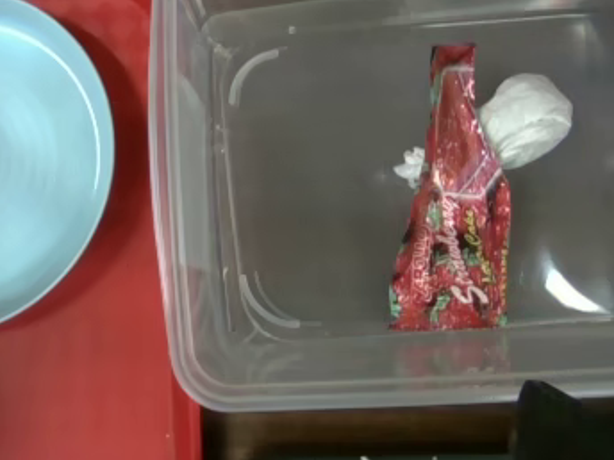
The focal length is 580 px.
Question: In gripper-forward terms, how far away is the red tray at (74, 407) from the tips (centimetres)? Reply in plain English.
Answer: The forward distance from the fingertips along the tool axis to the red tray at (74, 407) is 15.0 centimetres.

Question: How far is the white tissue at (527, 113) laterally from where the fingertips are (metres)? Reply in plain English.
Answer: Measured left/right from the fingertips, the white tissue at (527, 113) sits 0.135 metres to the right.

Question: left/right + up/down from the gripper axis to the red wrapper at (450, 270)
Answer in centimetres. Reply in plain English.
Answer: The in-plane displacement from the gripper axis to the red wrapper at (450, 270) amounts to 10.0 centimetres to the right and 7.3 centimetres down.

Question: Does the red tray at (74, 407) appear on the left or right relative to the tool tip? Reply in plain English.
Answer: The lateral correction needed for the red tray at (74, 407) is to the left.

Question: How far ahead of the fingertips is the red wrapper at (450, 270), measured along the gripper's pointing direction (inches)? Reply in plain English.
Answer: The gripper's remaining advance to be level with the red wrapper at (450, 270) is 6.3 inches.

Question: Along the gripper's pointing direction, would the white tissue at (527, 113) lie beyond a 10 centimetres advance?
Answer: Yes.

